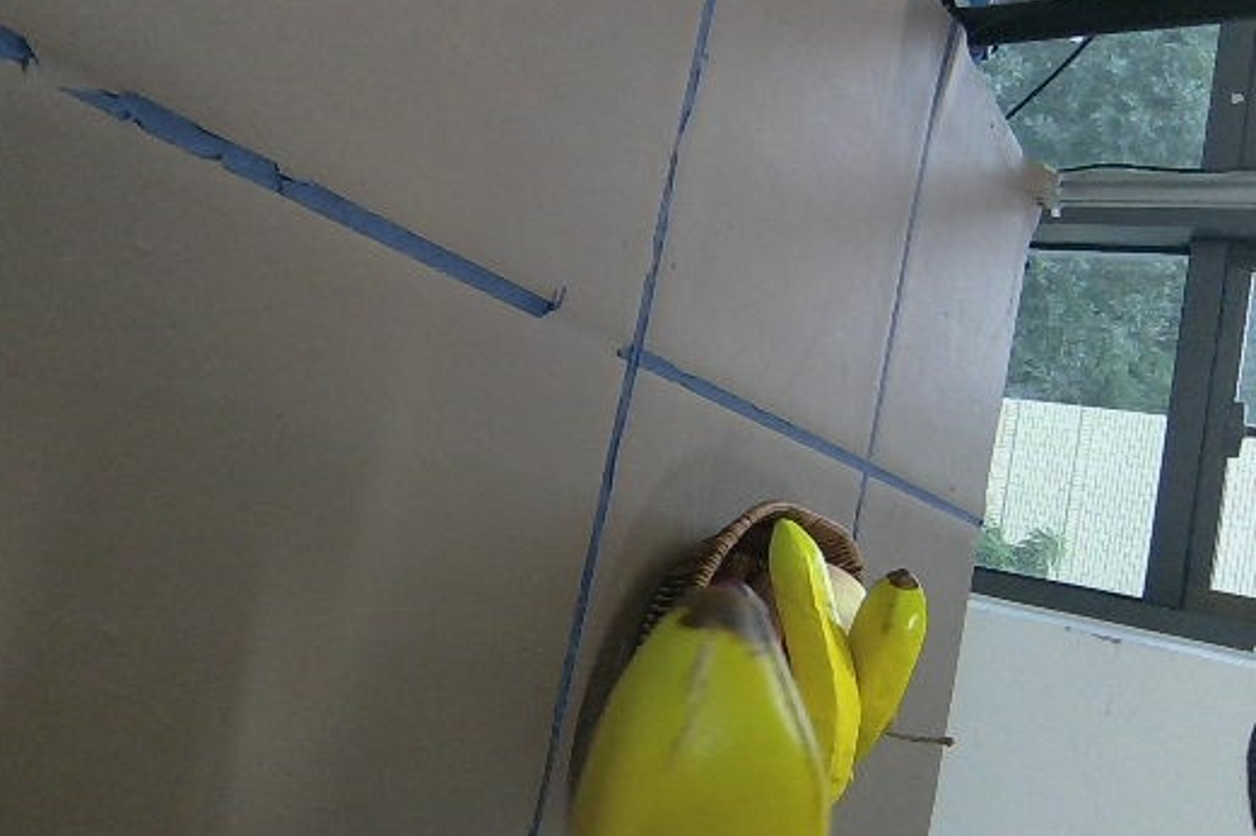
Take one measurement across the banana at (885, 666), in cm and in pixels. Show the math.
True size ≈ 3.8 cm
Endpoints: (851, 653), (910, 676)
Size in the image = √((910 − 851)² + (676 − 653)²) = 63 px
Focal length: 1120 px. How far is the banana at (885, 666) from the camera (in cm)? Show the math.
Distance from the camera = focal length × true size ÷ size in the image = 1120 × 3.8 ÷ 63 = 67.6 cm
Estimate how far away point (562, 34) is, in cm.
52.7
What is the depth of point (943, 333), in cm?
105.1
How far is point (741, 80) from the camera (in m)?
0.676
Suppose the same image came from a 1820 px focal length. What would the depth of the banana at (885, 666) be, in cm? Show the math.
Distance from the camera = focal length × true size ÷ size in the image = 1820 × 3.8 ÷ 63 = 109.8 cm
